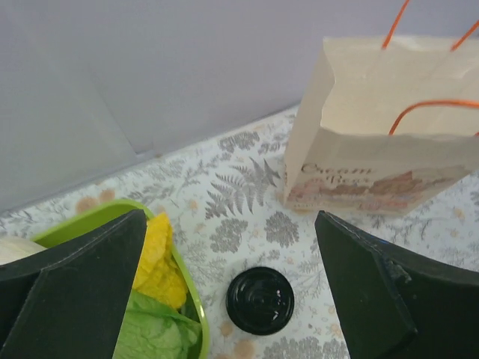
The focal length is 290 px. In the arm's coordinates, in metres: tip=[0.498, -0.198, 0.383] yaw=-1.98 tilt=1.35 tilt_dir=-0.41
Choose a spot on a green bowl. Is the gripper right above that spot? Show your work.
Green bowl: at (105, 213)
Spot straight below the gripper: (233, 290)
Error right in the image: about -0.198 m
Error up in the image: about 0.107 m
Image right, in the arm's axes = (cos(yaw), sin(yaw)) = (cos(-1.98), sin(-1.98)) = (-0.398, -0.917)
Image up, in the arm's axes = (-sin(yaw), cos(yaw)) = (0.917, -0.398)
Move = error right * image right + error up * image up = -0.198 * (-0.398, -0.917) + 0.107 * (0.917, -0.398) = (0.177, 0.139) m
Goal = tip + move = (0.498, -0.198) + (0.177, 0.139) = (0.675, -0.059) m
Length of the move = sqrt(0.177^2 + 0.139^2) = 0.225 m
Lined up (within 0.02 m)? 0.225 >= 0.02, so no
